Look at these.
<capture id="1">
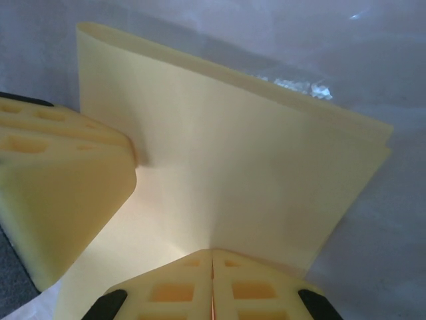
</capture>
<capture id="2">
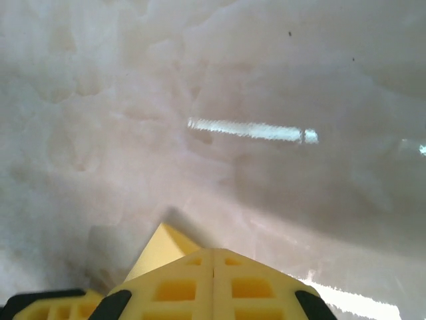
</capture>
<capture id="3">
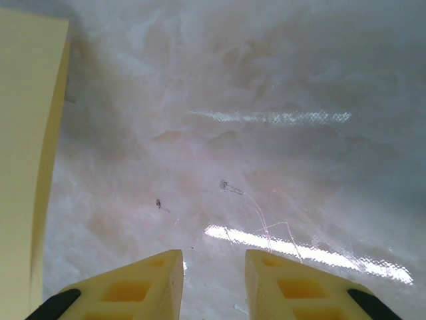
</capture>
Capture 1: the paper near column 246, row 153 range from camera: 73 mm.
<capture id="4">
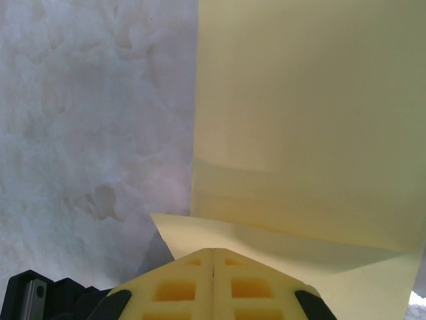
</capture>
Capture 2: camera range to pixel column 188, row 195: 124 mm.
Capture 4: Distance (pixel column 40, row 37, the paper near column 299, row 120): 199 mm.
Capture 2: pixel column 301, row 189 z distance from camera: 100 mm.
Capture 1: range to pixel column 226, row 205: 82 mm.
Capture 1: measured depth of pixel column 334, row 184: 64 mm.
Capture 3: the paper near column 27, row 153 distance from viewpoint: 136 mm.
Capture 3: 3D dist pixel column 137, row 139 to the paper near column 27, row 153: 61 mm.
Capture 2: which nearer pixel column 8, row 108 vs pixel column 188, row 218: Pixel column 188, row 218.
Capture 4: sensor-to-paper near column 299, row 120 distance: 100 mm.
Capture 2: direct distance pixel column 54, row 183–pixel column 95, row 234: 44 mm.
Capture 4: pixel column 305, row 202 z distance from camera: 104 mm.
